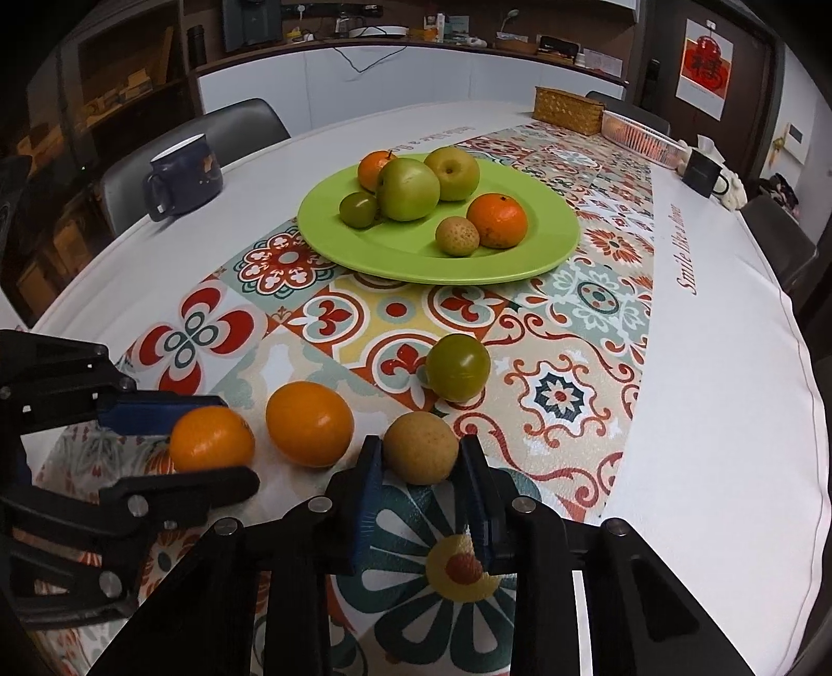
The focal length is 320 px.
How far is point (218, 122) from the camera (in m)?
0.372
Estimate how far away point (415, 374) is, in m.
0.154
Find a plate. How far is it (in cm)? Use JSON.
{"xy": [391, 249], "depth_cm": 19.6}
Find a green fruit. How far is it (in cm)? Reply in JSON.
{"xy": [457, 364], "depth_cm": 12.9}
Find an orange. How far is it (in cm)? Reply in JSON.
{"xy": [310, 423], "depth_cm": 10.8}
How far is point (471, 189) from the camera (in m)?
0.231
